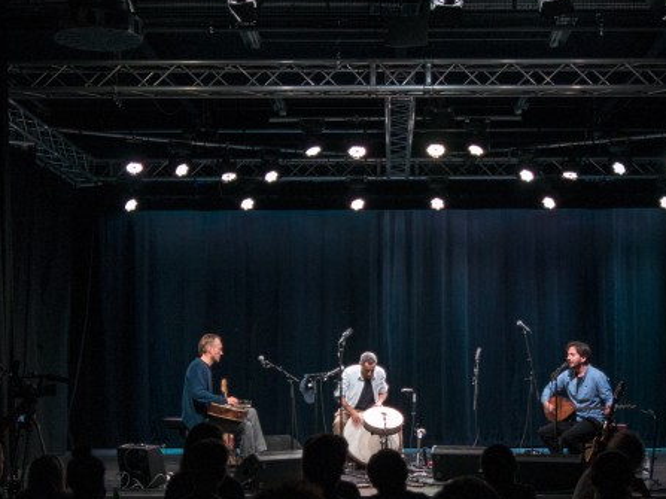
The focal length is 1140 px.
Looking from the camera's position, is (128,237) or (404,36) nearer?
(404,36)

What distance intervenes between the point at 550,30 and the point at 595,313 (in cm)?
753

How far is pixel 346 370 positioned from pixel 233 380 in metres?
3.70

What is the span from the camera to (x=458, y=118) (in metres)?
12.6

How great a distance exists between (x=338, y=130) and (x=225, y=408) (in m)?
3.75

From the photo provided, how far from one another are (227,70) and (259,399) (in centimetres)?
660

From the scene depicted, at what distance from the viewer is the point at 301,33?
32.4 feet

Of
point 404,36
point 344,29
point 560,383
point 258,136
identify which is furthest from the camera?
point 258,136

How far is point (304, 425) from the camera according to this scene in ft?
51.4

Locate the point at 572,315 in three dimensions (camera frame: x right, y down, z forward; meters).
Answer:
(3.33, 0.91, 15.77)

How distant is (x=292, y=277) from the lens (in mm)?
16088

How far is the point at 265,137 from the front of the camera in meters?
14.6

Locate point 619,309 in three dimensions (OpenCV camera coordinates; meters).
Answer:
(3.97, 0.83, 15.72)

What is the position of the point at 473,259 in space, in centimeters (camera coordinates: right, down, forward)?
(197, 15, 1598)

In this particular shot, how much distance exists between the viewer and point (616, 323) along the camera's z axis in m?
15.7

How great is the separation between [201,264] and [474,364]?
13.3ft

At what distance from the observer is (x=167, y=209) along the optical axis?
1585 centimetres

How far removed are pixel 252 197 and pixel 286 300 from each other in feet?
5.14

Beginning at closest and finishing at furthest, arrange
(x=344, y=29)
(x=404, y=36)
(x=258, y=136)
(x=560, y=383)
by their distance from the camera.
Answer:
(x=404, y=36)
(x=344, y=29)
(x=560, y=383)
(x=258, y=136)

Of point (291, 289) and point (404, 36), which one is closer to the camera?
point (404, 36)

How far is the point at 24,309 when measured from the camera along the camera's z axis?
13428 mm

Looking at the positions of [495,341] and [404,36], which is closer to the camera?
[404,36]

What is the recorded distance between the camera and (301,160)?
14.3m
